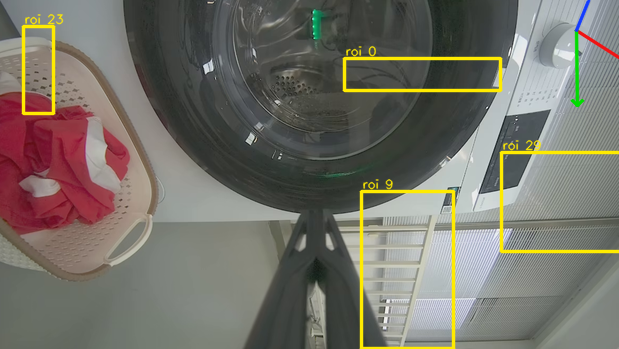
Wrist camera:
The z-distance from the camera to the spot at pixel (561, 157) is 1.52 m.
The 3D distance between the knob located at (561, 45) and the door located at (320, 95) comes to 0.34 m.
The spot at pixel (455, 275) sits 2.18 m from the camera.
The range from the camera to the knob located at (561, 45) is 0.33 m.
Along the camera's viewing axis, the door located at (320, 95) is 0.44 m out.
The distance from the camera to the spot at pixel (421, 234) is 1.81 m.
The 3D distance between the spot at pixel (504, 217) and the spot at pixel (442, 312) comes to 1.29 m.
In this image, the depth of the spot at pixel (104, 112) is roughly 0.43 m.
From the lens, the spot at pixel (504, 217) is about 1.82 m away.
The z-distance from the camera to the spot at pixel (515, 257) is 2.02 m.
